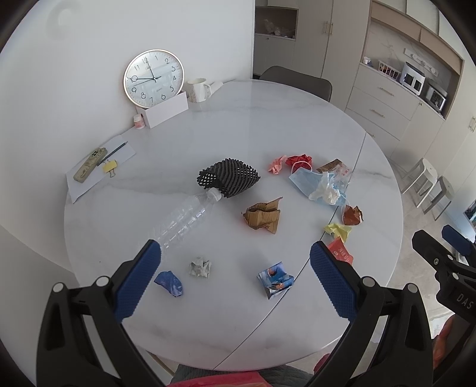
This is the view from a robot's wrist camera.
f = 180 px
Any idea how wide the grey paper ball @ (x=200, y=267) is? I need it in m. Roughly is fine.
0.04 m
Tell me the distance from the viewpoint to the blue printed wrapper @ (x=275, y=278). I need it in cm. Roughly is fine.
31 cm
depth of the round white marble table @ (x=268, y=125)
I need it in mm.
623 mm
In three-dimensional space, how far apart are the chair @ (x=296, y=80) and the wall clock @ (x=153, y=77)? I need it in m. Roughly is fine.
0.79 m
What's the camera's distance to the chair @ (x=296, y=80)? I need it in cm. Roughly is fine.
89 cm
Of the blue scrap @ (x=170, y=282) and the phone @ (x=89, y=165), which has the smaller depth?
the blue scrap
